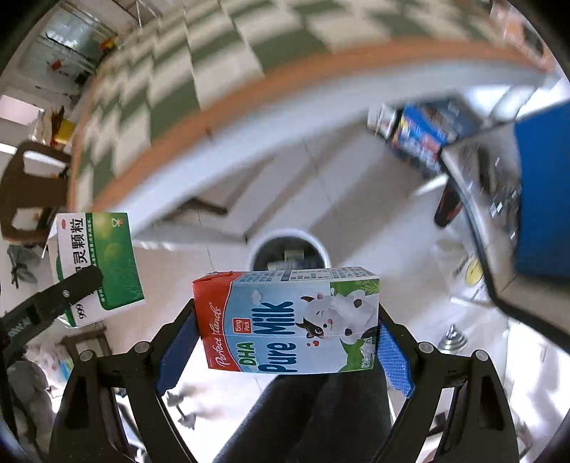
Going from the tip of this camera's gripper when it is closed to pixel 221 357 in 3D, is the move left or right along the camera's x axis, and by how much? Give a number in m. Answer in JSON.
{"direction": "left", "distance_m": 0.034}

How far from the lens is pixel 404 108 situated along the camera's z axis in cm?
52.0

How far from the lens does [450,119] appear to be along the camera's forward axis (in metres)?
0.493

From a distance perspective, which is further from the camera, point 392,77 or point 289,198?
point 289,198

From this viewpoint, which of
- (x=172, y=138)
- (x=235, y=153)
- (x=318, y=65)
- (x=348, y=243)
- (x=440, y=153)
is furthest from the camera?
(x=348, y=243)

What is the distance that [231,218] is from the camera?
3.233 ft

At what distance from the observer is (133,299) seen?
0.135 m

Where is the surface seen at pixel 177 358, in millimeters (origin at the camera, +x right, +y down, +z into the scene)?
(-46, 50, 76)

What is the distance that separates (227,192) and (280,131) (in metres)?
0.834

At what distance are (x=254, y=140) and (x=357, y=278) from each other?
0.185 meters

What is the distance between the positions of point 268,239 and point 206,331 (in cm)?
54.1

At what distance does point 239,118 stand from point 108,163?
0.695ft

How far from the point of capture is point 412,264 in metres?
0.782

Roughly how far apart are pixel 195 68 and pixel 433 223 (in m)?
0.935

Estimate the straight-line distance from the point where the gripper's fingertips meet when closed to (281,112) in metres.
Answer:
0.167

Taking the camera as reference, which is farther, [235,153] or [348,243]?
[348,243]

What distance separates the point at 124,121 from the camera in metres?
0.220

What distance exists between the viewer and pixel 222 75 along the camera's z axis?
17.7cm

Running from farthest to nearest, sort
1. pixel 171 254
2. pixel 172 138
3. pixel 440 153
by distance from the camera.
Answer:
pixel 171 254, pixel 440 153, pixel 172 138

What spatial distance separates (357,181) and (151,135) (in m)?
0.804

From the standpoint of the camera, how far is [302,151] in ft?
2.986

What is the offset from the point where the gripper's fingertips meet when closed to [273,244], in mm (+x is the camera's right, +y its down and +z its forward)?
(-35, -29, 573)

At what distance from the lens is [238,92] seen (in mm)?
169

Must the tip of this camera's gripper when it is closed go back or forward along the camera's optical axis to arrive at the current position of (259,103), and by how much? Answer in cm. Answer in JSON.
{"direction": "forward", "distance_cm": 3.4}

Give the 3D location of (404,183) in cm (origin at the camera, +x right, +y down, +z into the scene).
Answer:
(49.9, -24.3, 79.8)

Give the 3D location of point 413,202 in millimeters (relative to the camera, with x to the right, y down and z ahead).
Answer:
(531, -166, 787)

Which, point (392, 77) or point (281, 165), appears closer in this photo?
point (392, 77)
